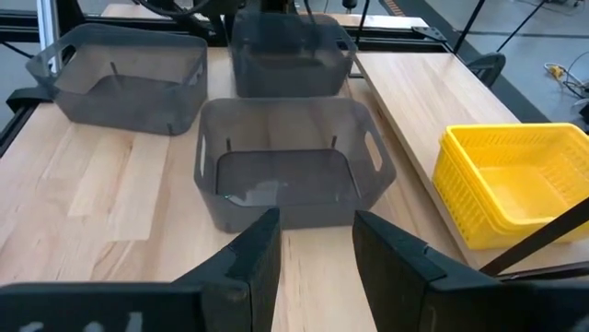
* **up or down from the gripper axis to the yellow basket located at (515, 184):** down
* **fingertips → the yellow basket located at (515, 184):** 34 cm
